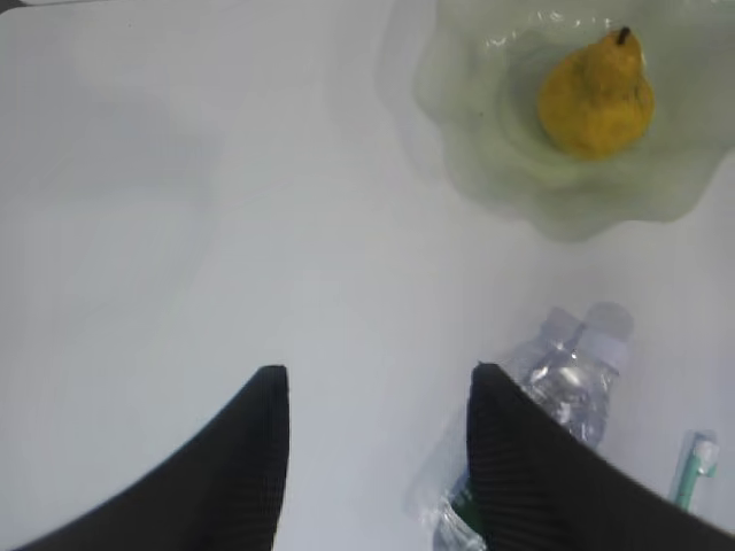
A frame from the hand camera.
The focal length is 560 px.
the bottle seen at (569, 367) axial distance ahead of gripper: 0.246 m
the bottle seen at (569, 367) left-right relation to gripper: right
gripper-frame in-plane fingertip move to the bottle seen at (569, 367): right 0.138 m, down 0.145 m
